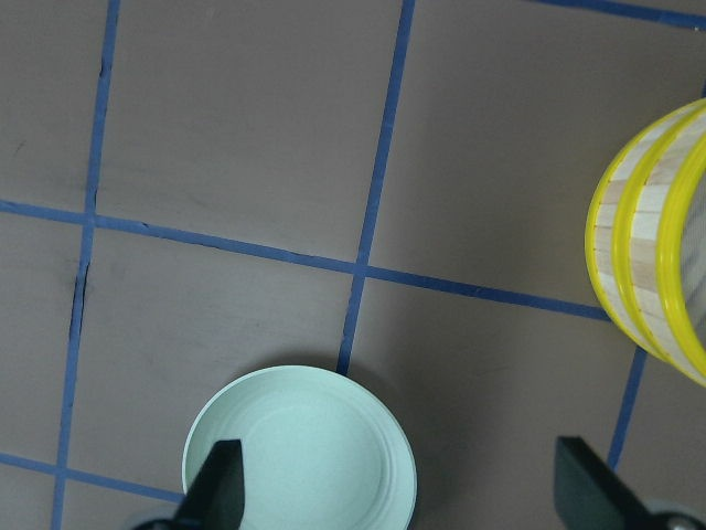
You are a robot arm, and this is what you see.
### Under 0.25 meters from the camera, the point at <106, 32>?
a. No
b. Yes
a.

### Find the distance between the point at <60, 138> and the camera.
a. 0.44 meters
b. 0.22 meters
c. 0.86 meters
a.

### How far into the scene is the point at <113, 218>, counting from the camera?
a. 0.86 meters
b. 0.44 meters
b.

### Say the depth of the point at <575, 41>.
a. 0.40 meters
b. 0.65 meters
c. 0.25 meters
a.

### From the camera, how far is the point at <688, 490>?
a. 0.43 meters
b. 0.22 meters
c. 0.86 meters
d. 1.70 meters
a.

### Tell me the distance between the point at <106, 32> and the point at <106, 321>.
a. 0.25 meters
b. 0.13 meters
a.

